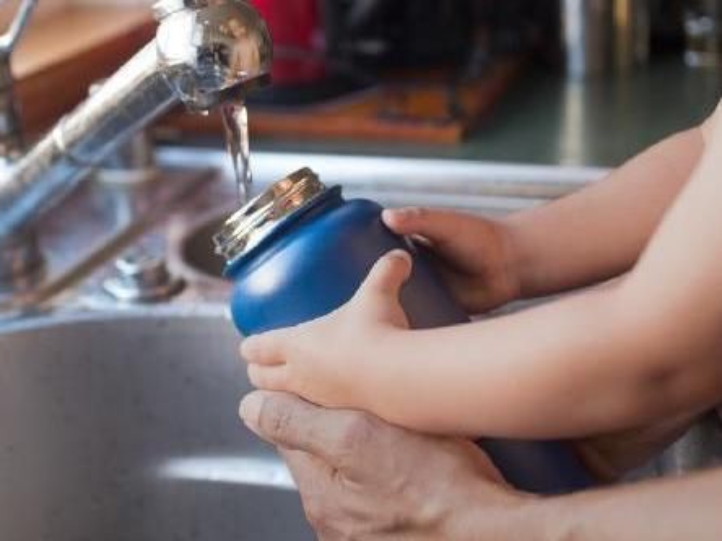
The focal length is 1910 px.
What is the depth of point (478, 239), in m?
0.949
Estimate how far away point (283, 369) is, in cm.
86.3
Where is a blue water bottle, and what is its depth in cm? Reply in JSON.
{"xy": [329, 270], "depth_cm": 85.7}
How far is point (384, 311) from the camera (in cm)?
83.3
